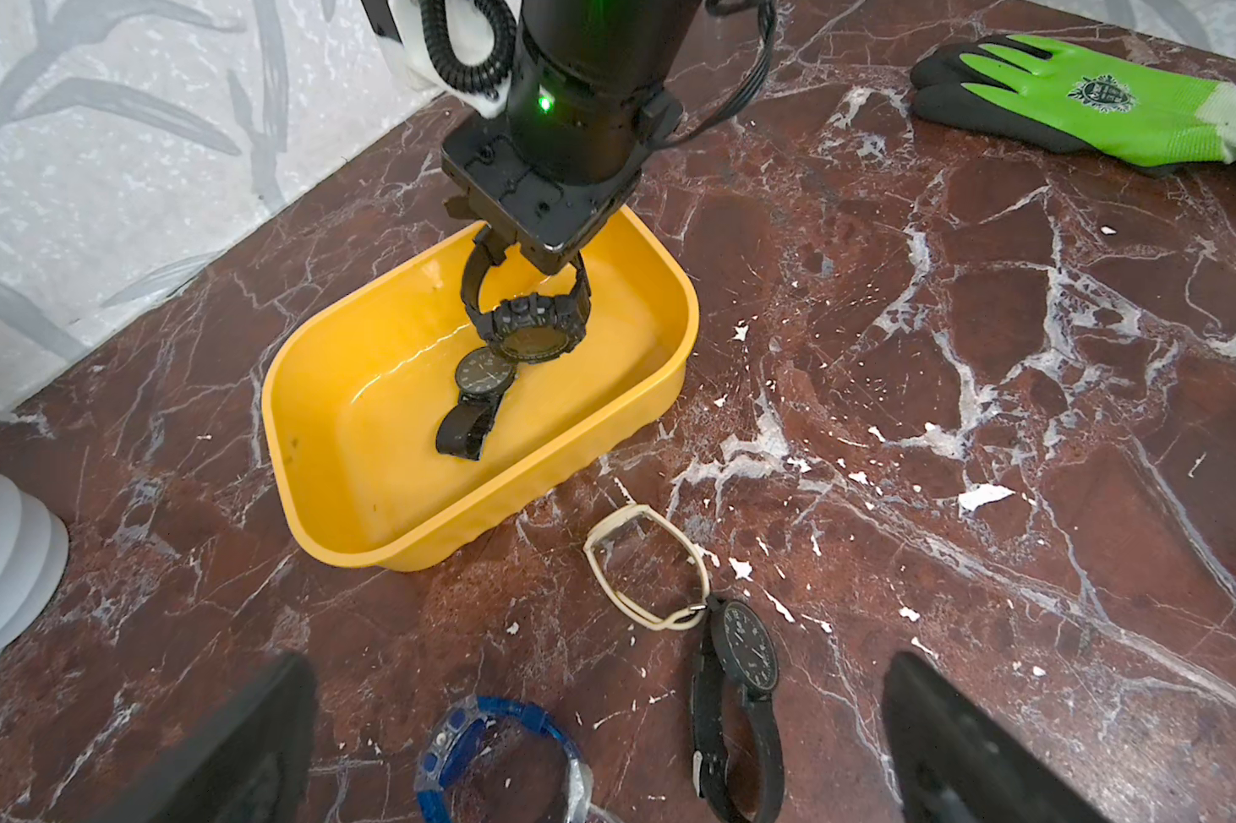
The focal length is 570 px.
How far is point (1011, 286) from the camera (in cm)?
36.1
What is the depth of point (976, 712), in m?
0.078
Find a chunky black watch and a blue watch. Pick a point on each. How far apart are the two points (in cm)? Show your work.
Chunky black watch: at (735, 656), depth: about 25.4 cm
Blue watch: at (458, 737), depth: about 26.1 cm
Difference in the image plane: about 13.1 cm
Depth difference = 26.1 - 25.4 = 0.7 cm
Distance = sqrt(difference in the image plane^2 + depth difference^2) = sqrt(13.1^2 + 0.7^2) = 13.1 cm
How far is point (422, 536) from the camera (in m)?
0.275
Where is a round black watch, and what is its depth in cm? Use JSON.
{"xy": [486, 374], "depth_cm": 37.6}
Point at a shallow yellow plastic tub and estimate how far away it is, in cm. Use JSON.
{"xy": [391, 504], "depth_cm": 35.5}
